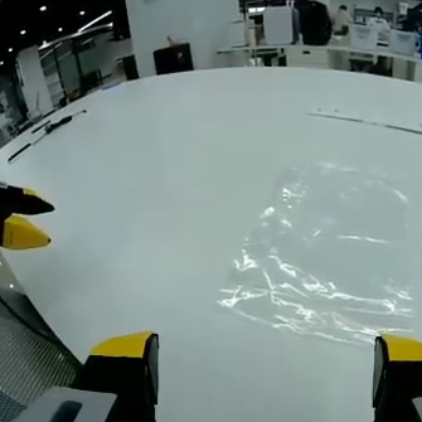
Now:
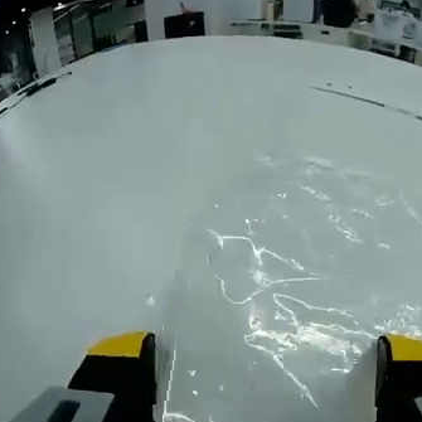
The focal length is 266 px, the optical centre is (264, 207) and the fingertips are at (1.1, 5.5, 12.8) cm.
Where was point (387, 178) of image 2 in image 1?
[366, 187]
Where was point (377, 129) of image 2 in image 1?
[355, 143]
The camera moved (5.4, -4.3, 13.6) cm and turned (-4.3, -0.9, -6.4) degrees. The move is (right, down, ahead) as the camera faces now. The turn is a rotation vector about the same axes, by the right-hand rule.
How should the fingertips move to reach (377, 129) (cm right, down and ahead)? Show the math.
Match in image 1: (355, 143)
Lens distortion: too large to triangulate
Estimated depth ≈ 30.3 cm
Right of the camera ≈ 14.2 cm
Down from the camera ≈ -9.9 cm
From the fingertips = (right, down, depth) − fingertips = (14.2, -9.9, 30.3) − (1.1, 5.5, 12.8) = (13.1, -15.4, 17.5) cm
Is that point where the fingertips would close? no
